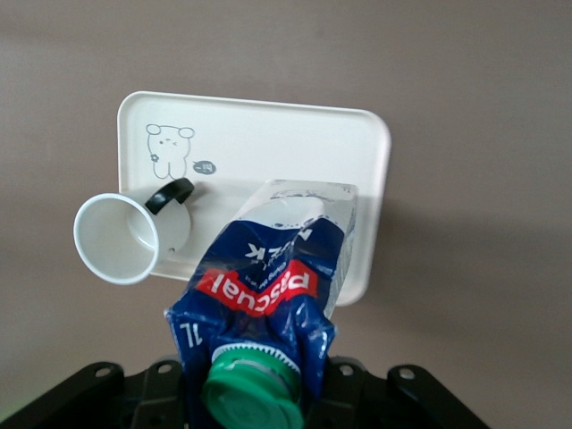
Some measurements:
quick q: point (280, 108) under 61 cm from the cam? Yep
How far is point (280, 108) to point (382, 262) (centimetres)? 20.6 cm
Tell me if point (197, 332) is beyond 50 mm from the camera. Yep
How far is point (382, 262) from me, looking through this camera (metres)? 0.395 m
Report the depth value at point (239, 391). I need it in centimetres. 10.1 cm
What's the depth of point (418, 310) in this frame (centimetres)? 40.0 cm
